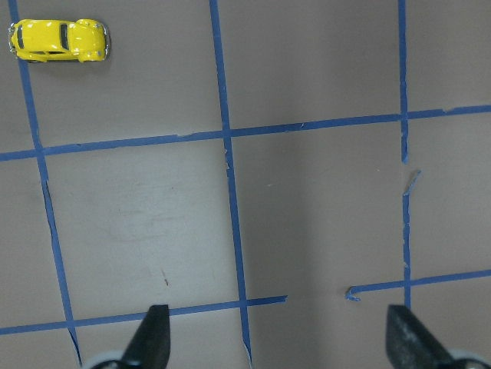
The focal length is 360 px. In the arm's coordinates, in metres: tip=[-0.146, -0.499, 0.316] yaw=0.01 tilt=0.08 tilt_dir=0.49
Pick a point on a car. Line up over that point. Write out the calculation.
Car: pixel (36, 40)
Where the gripper would land: (242, 210)
Gap right in the picture ≈ -0.233 m
Gap up in the picture ≈ 0.210 m
Picture right, in the arm's axes = (cos(yaw), sin(yaw)) = (cos(0.01), sin(0.01)) = (1.000, 0.010)
Picture up, in the arm's axes = (-sin(yaw), cos(yaw)) = (-0.010, 1.000)
Move = gap right × picture right + gap up × picture up = -0.233 × (1.000, 0.010) + 0.210 × (-0.010, 1.000) = (-0.235, 0.208) m
Target = tip + move = (-0.146, -0.499) + (-0.235, 0.208) = (-0.381, -0.291) m
Distance to move = √((-0.235)² + 0.208²) = 0.314 m
Lined up before moving (within 0.02 m)? 0.314 ≥ 0.02, so no
